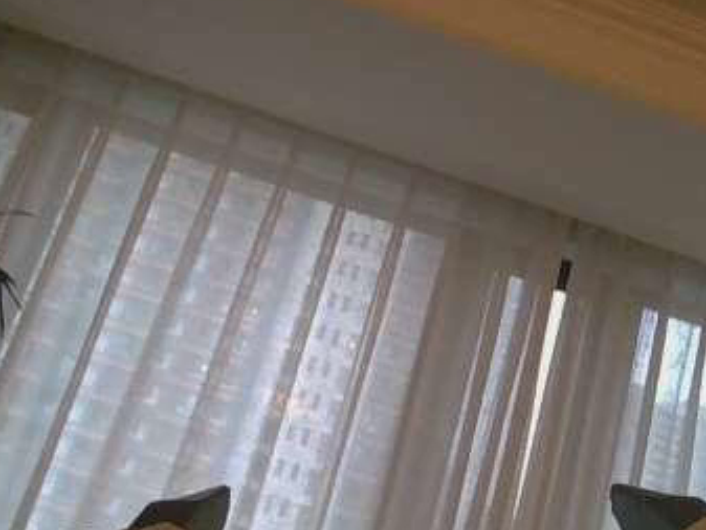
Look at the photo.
Please tell me the depth of point <470, 21> as seen from the camera. Roughly is fine.
around 1.8 m
How far away does point <91, 70> sit from the point where this was shot? Roughly is fine.
around 2.6 m
How far is point <183, 394> to point <97, 269>? Roughly is fine.
around 0.4 m
i need the depth for point <183, 394>
Roughly is fine.
around 2.3 m
Out of point <235, 229> and point <396, 72>, which is closer in?
point <396, 72>
How far from point <681, 285> is point <396, 72>? Roughly is fine.
around 1.3 m
From point <235, 229>, how far is point <470, 21>? Roughly is fine.
around 1.0 m
